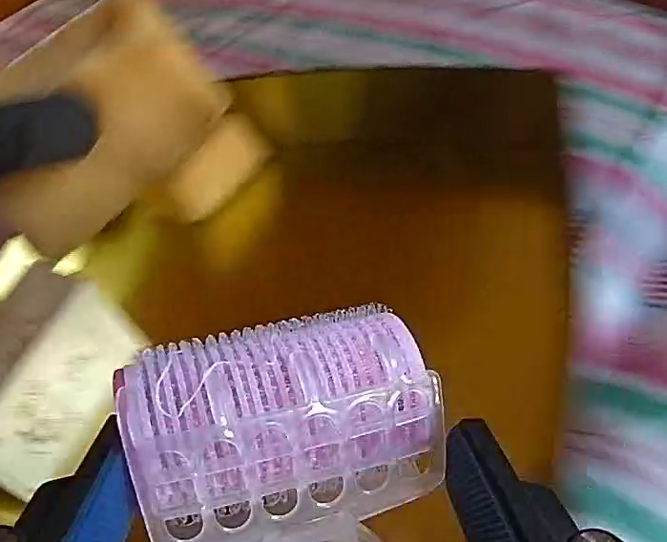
### Where along the depth axis is the gold tray at (441, 224), counting from the camera?
(A) 0.148 m
(B) 0.290 m
(C) 1.125 m
(D) 0.572 m
B

### What depth would a depth sensor at the camera report for the white box at (31, 377)?
(A) 0.400 m
(B) 0.225 m
B

### Work out how far the pink hair roller at (288, 425) is from the camera's viewpoint.
(A) 0.246 m
(B) 0.115 m
B

